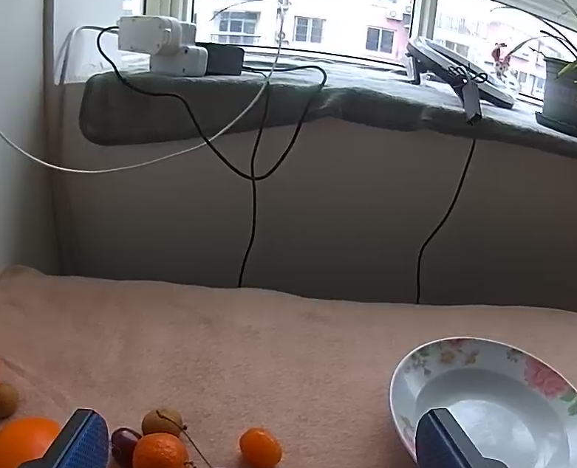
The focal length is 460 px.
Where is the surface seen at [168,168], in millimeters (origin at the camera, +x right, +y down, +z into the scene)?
(-145, -82, 542)

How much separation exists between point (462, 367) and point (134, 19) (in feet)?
1.84

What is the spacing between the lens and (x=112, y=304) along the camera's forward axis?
0.41 m

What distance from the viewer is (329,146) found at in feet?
1.76

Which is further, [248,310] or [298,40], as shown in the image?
[298,40]

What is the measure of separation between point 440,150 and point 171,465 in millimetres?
473

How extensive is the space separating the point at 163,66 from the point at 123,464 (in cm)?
47.8

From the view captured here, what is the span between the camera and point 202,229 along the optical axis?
22.43 inches

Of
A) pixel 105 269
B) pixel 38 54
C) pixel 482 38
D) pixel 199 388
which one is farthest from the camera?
pixel 482 38

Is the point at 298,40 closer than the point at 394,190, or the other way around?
the point at 394,190

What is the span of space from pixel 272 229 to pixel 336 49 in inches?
35.38

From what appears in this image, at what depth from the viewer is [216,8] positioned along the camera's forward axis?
1.19 metres

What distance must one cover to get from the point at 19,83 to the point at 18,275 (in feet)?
0.72

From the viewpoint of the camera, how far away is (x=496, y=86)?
872mm

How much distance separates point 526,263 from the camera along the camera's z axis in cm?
61.2

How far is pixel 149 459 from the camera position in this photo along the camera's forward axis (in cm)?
23.0

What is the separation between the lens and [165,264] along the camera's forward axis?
590 mm

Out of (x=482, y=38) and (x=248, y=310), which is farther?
(x=482, y=38)

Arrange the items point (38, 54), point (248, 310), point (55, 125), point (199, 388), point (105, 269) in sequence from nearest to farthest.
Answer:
point (199, 388), point (248, 310), point (38, 54), point (55, 125), point (105, 269)

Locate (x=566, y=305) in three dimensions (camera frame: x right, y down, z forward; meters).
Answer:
(0.465, 0.103, 0.650)

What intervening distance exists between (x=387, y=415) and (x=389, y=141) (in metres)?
0.34

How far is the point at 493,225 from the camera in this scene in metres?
0.59

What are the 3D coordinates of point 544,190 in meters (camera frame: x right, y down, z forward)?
(0.363, -0.071, 0.574)
